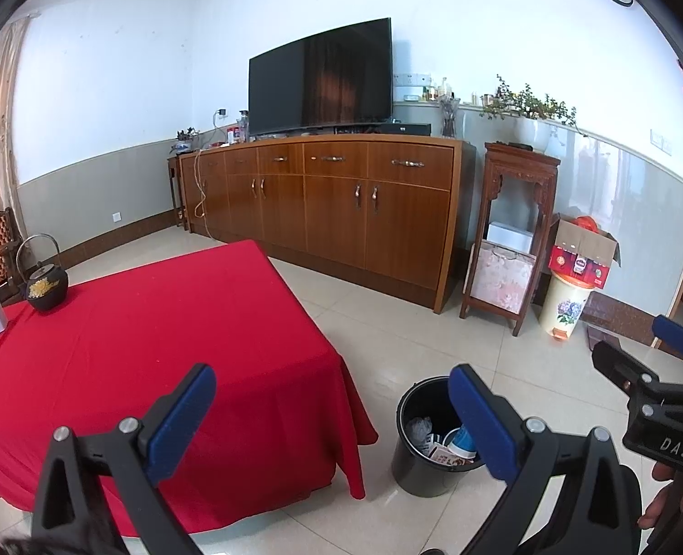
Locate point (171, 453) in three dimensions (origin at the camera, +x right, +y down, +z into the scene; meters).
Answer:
(-0.054, 0.057, 0.064)

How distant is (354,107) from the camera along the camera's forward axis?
4.420 ft

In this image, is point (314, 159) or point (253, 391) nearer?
point (253, 391)

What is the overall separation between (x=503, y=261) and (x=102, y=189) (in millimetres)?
3145

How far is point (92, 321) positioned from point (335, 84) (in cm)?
161.4

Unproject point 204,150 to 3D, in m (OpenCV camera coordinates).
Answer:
(-1.040, -0.986, 1.795)

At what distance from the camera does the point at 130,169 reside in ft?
6.592

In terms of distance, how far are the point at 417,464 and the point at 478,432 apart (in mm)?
461

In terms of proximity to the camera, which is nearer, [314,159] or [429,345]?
[429,345]

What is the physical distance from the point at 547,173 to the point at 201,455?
48.71 inches

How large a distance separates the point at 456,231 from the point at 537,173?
0.440m

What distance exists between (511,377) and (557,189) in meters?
0.945

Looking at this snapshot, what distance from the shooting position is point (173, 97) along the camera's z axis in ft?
6.879

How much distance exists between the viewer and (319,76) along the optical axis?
1.375m

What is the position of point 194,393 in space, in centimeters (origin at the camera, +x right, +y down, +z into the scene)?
(-5.4, 4.3, 8.7)

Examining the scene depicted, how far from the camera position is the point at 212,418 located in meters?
0.288

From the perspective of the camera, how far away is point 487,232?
3.859ft

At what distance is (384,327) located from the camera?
1.136 m

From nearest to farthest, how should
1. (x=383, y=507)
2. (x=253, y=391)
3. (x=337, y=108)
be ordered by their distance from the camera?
(x=253, y=391) → (x=383, y=507) → (x=337, y=108)

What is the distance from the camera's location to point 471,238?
4.638 feet

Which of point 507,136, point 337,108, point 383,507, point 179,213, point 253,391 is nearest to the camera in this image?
point 253,391

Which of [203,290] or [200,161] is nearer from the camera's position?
[203,290]

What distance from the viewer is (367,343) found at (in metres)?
1.049
